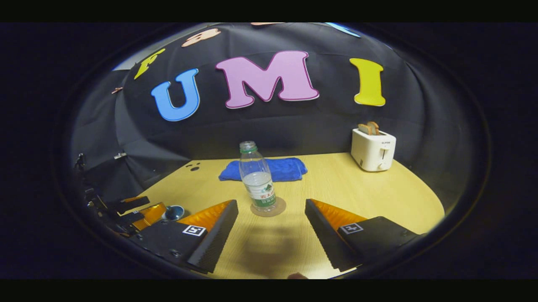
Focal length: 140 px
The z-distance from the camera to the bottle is 27.6 centimetres.
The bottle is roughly 6.2 centimetres across.
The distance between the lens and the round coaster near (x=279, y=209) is 35.4 centimetres.
